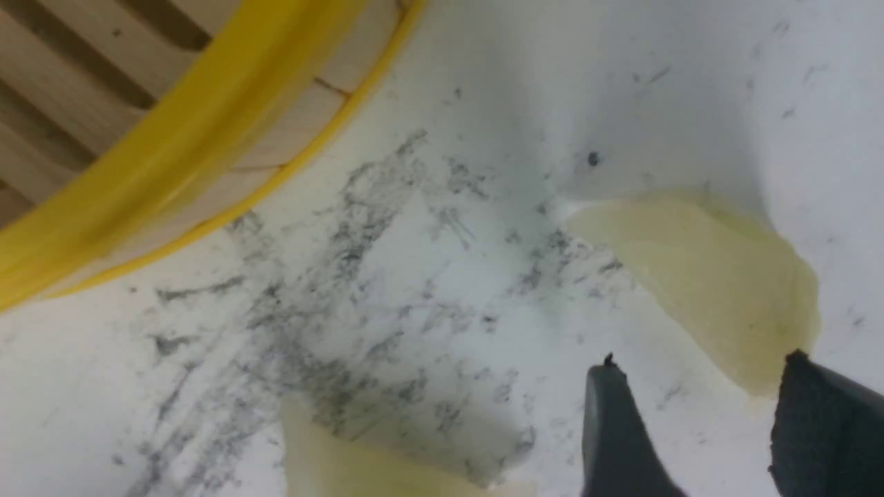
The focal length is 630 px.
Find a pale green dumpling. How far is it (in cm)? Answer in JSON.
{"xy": [728, 280], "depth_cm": 13.9}
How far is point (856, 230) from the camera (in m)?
0.14
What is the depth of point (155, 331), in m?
0.14
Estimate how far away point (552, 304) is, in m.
0.14
